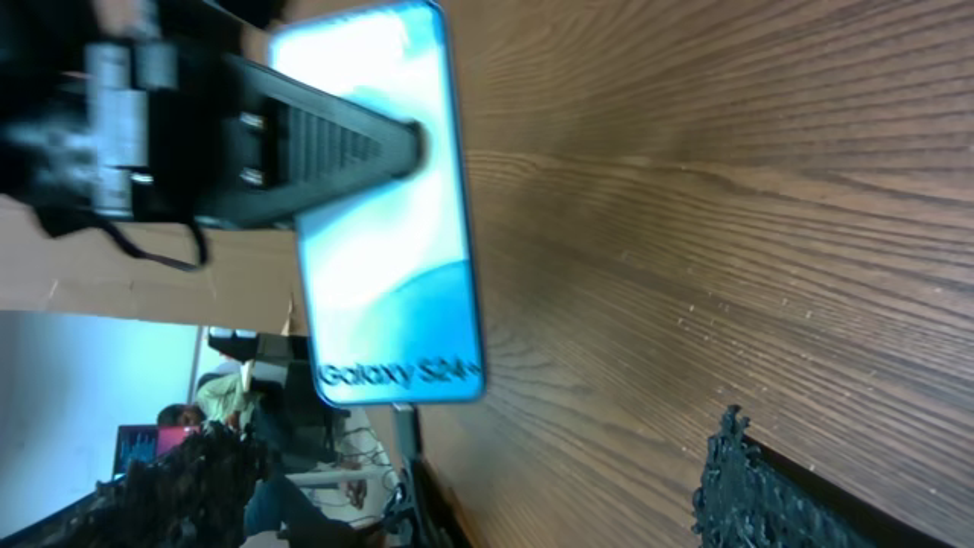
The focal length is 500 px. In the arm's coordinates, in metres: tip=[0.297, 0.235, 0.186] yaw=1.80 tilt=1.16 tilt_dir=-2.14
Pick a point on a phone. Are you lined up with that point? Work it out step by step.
Phone: at (384, 241)
Where the gripper would land, going straight down: (905, 436)
Gap right in the image ≈ -0.090 m
Gap up in the image ≈ 0.073 m
Image right, in the arm's axes = (cos(yaw), sin(yaw)) = (cos(1.80), sin(1.80)) = (-0.227, 0.974)
Image up, in the arm's axes = (-sin(yaw), cos(yaw)) = (-0.974, -0.227)
Move = gap right × image right + gap up × image up = -0.090 × (-0.227, 0.974) + 0.073 × (-0.974, -0.227) = (-0.051, -0.104) m
New position = tip + move = (0.297, 0.235) + (-0.051, -0.104) = (0.246, 0.131) m
Length of the move = √((-0.051)² + (-0.104)²) = 0.116 m
Lined up (within 0.02 m)? 0.116 ≥ 0.02, so no
